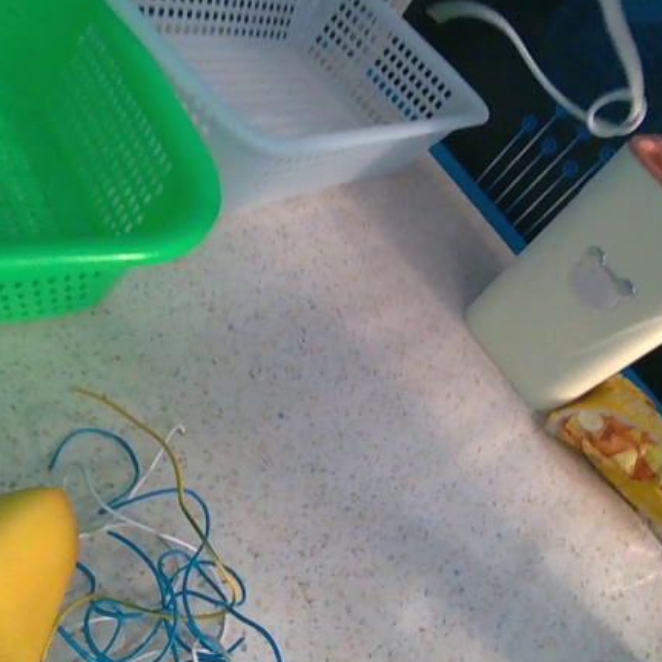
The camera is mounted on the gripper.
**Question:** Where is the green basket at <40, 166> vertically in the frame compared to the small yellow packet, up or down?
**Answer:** up

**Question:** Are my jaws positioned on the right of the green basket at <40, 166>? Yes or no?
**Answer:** yes

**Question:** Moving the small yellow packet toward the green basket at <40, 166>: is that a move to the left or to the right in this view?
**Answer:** left

